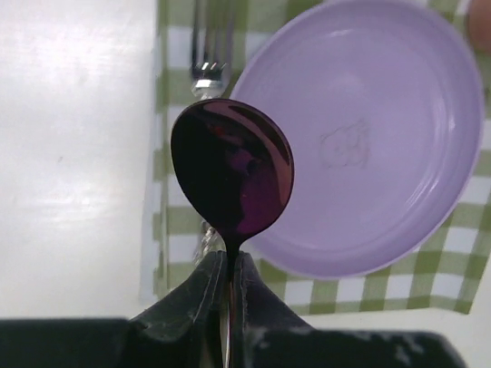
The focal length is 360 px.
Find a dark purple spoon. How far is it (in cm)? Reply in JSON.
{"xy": [232, 179], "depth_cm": 12.5}
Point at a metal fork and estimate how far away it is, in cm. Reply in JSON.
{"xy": [208, 61], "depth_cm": 23.2}
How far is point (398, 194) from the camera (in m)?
0.290
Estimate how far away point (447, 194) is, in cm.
28.1
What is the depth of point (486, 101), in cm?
28.0
